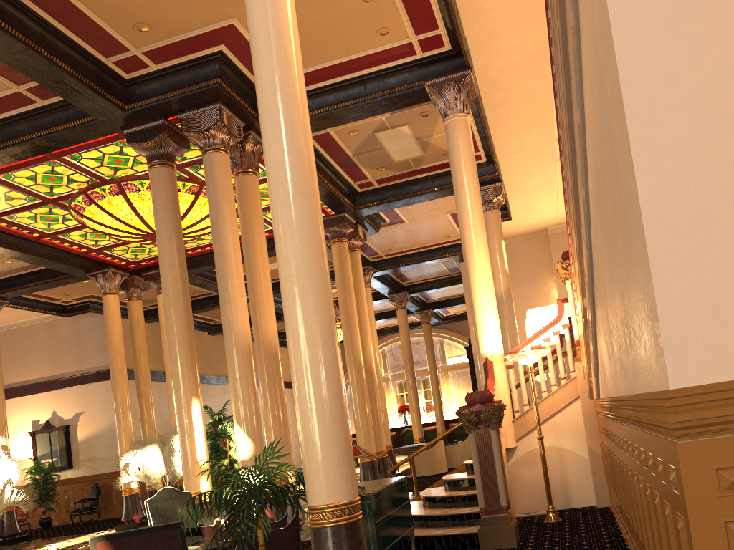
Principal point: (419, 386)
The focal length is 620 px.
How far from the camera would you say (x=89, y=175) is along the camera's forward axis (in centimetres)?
1006

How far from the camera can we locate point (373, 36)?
304 inches

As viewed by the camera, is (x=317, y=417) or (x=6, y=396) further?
(x=6, y=396)

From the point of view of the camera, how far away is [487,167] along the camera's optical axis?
39.7 feet

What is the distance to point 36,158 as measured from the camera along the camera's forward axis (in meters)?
9.38

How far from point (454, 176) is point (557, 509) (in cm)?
462

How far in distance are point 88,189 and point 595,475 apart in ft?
30.6

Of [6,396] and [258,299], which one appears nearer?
[258,299]

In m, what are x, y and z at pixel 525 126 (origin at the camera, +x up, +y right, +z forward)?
(4.61, 1.87, 11.07)

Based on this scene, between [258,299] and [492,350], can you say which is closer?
[492,350]

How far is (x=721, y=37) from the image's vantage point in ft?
7.78

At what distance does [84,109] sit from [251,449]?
4.78 meters

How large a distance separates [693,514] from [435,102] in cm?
764

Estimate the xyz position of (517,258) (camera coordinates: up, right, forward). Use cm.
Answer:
(367, 287, 1798)

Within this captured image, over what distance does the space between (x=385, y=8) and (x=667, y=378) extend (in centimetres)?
667

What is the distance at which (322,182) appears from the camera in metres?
11.1

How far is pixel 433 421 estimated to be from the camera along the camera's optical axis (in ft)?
88.8

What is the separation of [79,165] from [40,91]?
2079 mm

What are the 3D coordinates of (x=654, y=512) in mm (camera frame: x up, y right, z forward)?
(-682, 1291, 3356)

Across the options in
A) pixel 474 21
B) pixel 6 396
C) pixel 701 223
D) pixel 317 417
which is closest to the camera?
pixel 701 223

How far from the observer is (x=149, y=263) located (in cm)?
1504

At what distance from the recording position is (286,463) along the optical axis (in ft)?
14.4

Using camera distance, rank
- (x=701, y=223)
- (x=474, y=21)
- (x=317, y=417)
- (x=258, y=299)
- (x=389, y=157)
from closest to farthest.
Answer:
(x=701, y=223) < (x=317, y=417) < (x=474, y=21) < (x=258, y=299) < (x=389, y=157)
